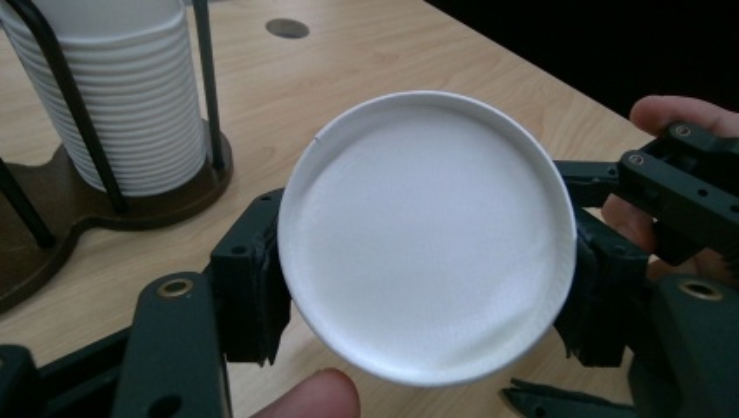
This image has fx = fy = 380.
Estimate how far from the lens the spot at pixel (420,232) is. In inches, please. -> Roughly 3.4 inches.
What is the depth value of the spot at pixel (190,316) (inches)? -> Roughly 2.5 inches.
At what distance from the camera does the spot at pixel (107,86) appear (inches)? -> Roughly 6.8 inches.
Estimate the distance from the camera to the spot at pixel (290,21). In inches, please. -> Roughly 17.5 inches.
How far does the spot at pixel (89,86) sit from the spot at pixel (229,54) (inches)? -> Roughly 8.8 inches.
